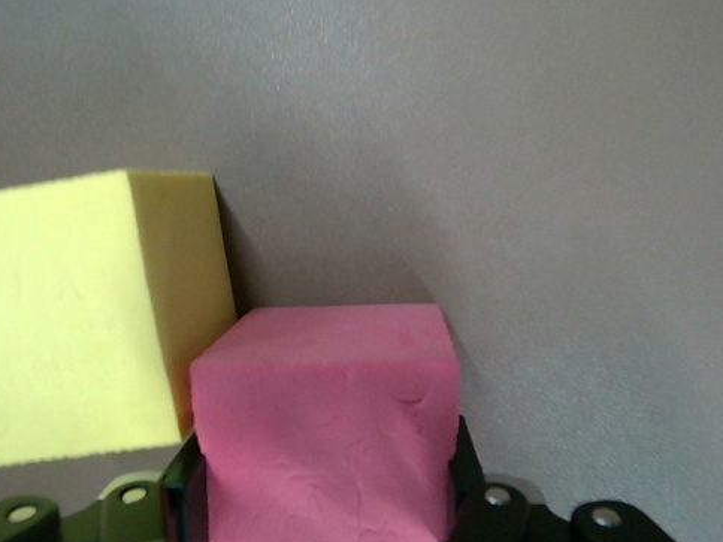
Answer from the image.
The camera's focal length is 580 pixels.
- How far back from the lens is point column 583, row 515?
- 10.9 centimeters.
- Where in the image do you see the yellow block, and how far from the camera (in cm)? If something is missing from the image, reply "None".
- column 60, row 312, 12.8 centimeters
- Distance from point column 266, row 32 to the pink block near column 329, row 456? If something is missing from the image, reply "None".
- 12.4 centimeters.
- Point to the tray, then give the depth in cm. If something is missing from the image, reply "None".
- None
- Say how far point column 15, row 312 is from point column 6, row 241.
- 1.6 centimeters.
